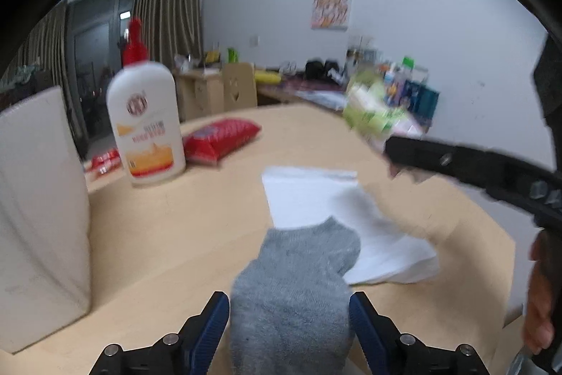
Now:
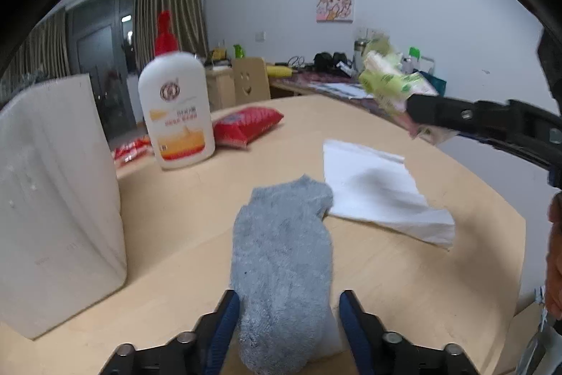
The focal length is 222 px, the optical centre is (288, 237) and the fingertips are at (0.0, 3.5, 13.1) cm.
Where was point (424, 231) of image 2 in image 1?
[405, 275]
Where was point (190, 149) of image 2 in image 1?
[158, 166]
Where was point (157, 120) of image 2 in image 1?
[124, 135]
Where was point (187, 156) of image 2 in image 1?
[156, 173]
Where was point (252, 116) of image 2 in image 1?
[226, 130]
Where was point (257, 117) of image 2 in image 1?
[232, 130]
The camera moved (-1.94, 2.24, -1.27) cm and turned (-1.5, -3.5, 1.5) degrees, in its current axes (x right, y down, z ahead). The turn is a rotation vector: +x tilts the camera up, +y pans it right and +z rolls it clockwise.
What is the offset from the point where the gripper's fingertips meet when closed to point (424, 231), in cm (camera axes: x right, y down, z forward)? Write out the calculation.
Same point in image 1: (405, 275)
Lens distortion: too large to triangulate
Depth ~ 17.3 cm
Right of the camera ~ 12.3 cm
Down from the camera ~ -0.5 cm
Offset = (right, down, depth) - fingertips = (12.3, -0.5, 17.3) - (0.0, 3.5, 13.1) = (12.3, -4.0, 4.2) cm
If I closed now, would that point be between the fingertips? no
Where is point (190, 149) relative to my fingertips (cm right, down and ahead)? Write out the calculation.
Same point in image 1: (158, 166)
Lens distortion: too large to triangulate
Depth ~ 23.0 cm
Right of the camera ~ -11.7 cm
Down from the camera ~ -10.5 cm
Offset = (right, down, depth) - fingertips = (-11.7, -10.5, 23.0) - (0.0, 3.5, 13.1) = (-11.7, -14.0, 9.9) cm
If I closed now, would that point be between the fingertips? no
